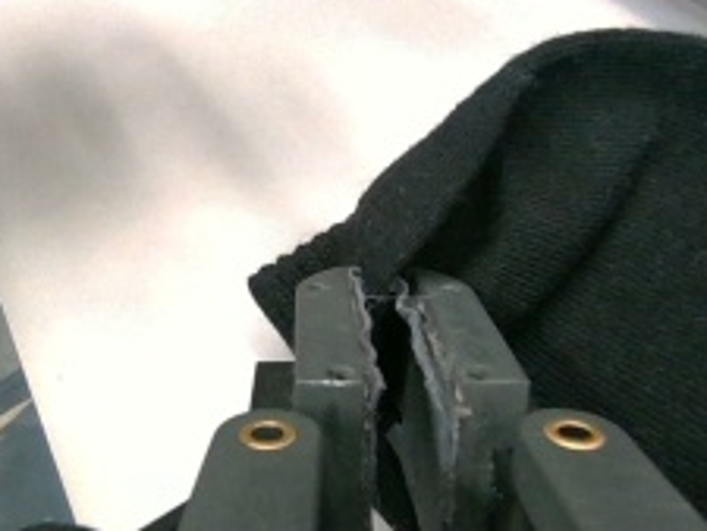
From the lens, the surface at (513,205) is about 111 millimetres away.
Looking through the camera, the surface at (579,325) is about 102 millimetres away.
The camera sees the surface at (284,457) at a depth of 61 millimetres.
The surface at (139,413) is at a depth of 133 millimetres.
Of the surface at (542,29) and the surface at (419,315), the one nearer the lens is the surface at (419,315).
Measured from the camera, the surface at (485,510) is 73 millimetres away.
